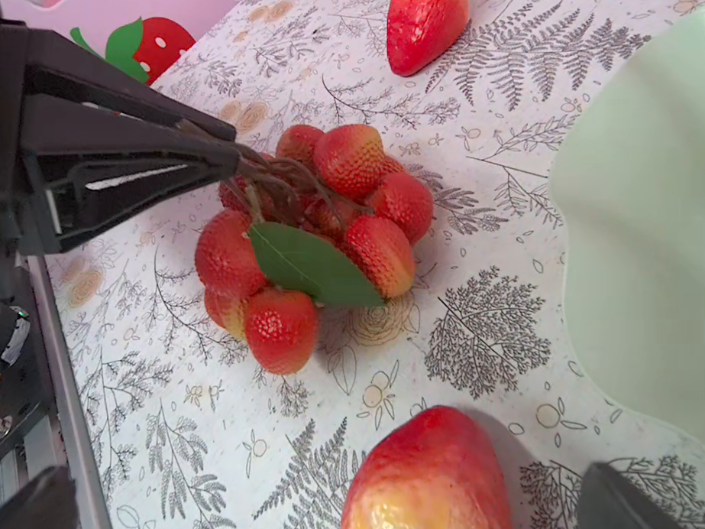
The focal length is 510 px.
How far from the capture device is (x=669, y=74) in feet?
0.70

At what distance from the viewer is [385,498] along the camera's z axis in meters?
0.18

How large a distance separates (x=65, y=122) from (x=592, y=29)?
321mm

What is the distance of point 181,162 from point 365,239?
95mm

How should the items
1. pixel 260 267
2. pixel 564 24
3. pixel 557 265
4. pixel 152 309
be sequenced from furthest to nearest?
1. pixel 152 309
2. pixel 564 24
3. pixel 557 265
4. pixel 260 267

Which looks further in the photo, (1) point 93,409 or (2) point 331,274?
(1) point 93,409

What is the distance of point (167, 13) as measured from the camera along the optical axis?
672 mm

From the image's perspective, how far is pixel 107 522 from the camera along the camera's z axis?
301mm

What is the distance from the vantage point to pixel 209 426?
304 mm

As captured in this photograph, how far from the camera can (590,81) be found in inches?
12.14

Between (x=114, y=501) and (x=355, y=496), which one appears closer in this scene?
(x=355, y=496)

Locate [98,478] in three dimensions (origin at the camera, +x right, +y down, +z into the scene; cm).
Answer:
(-15.7, 12.1, 32.3)

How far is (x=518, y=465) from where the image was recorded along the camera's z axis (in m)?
0.22

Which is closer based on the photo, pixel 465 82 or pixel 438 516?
pixel 438 516

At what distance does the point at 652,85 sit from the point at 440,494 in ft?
0.57

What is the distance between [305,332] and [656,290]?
0.14 m

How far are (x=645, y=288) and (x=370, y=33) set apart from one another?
0.34 m

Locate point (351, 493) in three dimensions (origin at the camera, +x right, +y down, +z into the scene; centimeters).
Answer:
(-0.1, 7.7, 19.8)

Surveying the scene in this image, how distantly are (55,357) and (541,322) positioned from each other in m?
0.36

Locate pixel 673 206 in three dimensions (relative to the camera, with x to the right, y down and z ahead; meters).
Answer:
(0.133, -0.024, 0.220)

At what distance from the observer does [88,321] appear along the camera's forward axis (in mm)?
413

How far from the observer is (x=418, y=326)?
0.901 feet

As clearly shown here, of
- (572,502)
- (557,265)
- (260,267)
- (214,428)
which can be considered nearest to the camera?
(572,502)
